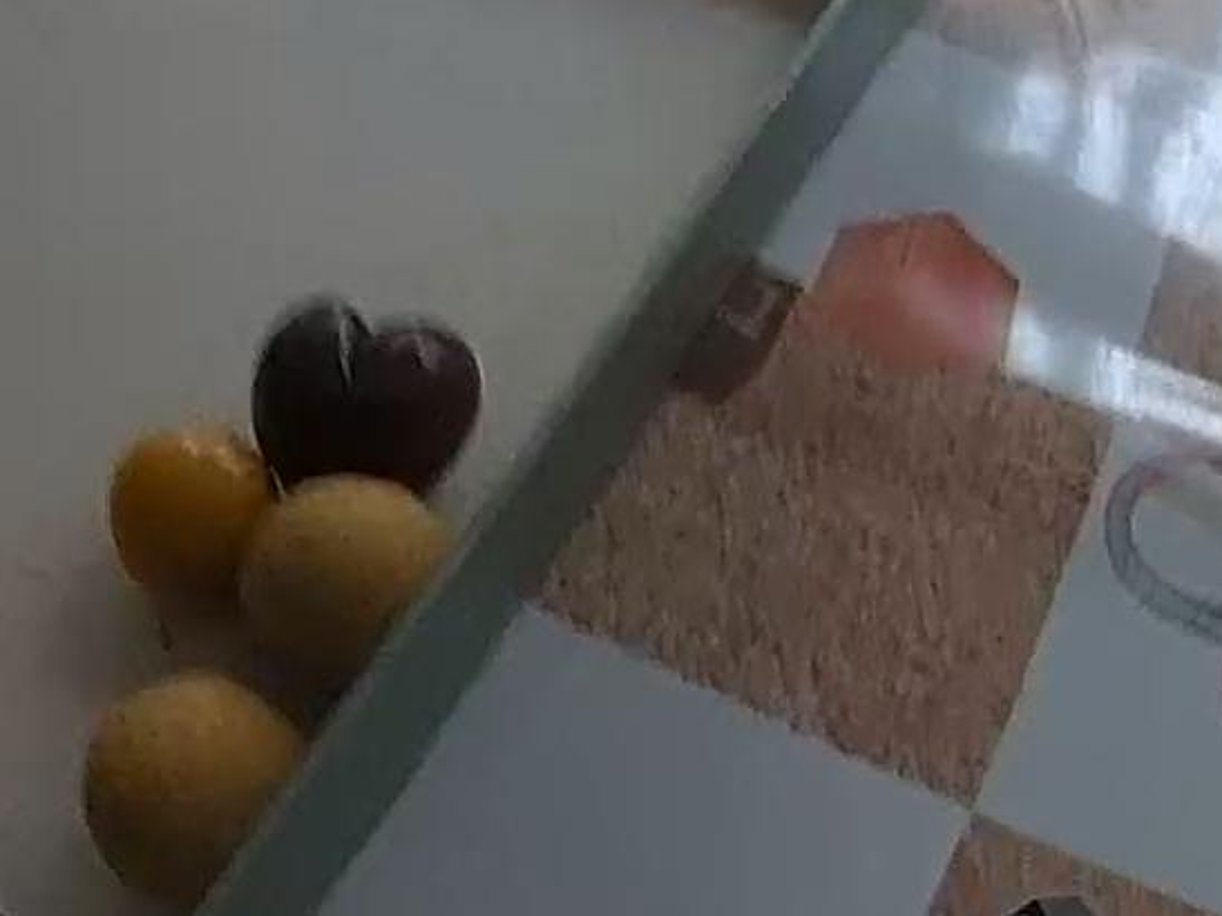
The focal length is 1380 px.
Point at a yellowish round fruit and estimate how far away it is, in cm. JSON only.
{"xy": [182, 767], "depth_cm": 14.4}
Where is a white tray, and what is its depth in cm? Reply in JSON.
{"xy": [220, 52], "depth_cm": 22.8}
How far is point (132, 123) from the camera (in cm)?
22.1
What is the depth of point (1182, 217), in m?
0.197
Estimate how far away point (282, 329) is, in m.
0.170
